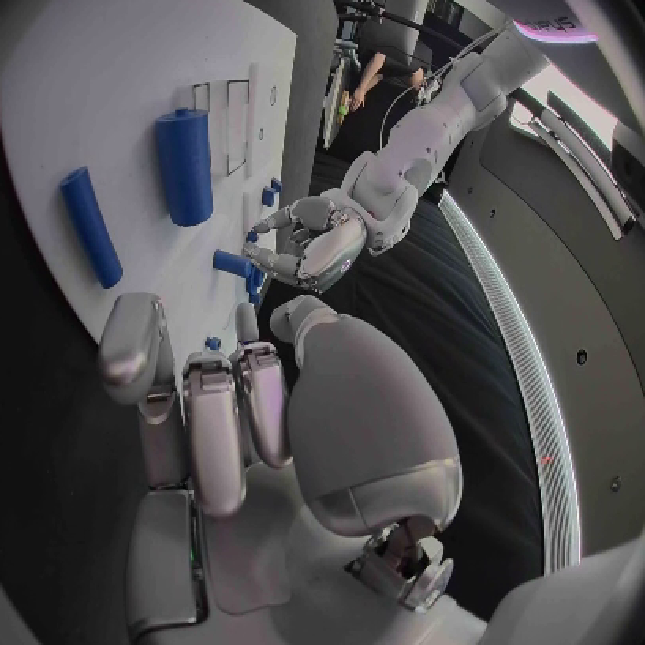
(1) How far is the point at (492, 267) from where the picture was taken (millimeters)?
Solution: approximately 1728 mm
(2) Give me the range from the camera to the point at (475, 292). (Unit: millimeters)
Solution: approximately 1653 mm
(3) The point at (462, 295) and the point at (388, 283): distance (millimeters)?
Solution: approximately 765 mm
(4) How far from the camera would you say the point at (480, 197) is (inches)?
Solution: approximately 81.2 in
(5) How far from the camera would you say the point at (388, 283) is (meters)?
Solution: approximately 1.301 m
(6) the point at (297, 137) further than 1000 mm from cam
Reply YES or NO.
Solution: NO
